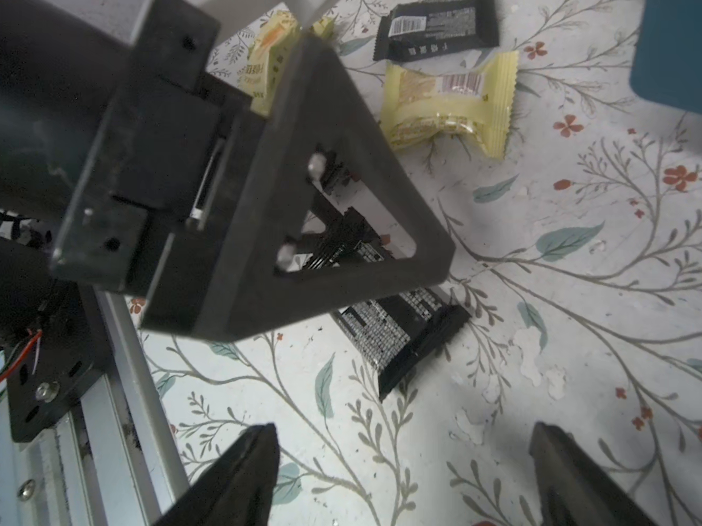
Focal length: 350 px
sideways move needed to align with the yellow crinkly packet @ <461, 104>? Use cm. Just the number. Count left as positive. -3.0
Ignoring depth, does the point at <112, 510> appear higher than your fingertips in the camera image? no
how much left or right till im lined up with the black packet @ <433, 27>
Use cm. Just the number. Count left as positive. -1.9
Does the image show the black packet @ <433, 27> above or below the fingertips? above
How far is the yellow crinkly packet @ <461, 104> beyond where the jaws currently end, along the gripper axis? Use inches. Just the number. 5.5
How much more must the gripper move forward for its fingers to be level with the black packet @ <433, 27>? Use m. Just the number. 0.221
